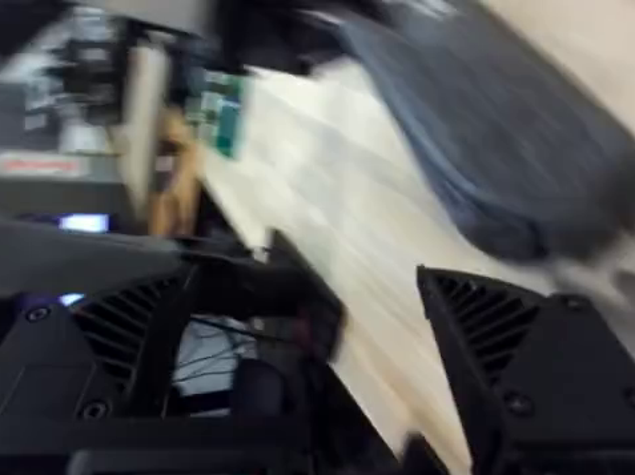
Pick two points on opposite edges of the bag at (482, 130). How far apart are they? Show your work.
Real size ≈ 9.1 cm
Opposite edges: (423, 168), (568, 77)
Apparent size = √((568 - 423)² + (168 - 77)²) = 171 px
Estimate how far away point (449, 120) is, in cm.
24.4
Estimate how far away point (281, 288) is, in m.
0.520
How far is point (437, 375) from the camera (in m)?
0.361
